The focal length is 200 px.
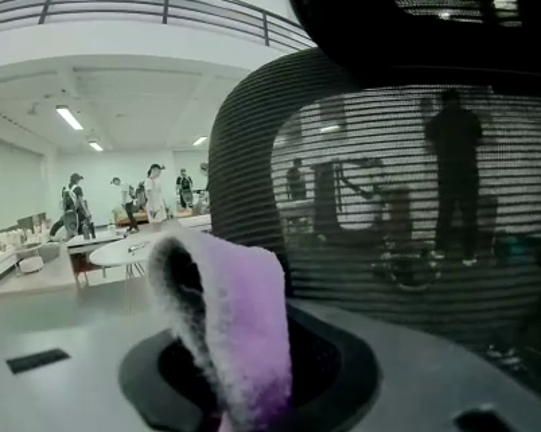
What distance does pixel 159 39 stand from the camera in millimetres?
1486

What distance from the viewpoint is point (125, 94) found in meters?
2.476

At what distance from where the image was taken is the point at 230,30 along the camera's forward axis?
2.068 metres

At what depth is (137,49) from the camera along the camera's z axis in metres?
1.400

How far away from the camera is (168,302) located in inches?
3.19

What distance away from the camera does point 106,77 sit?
1.885 metres

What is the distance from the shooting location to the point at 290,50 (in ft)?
8.612

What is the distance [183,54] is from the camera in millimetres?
1673

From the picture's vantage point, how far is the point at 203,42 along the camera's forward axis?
1.752 meters
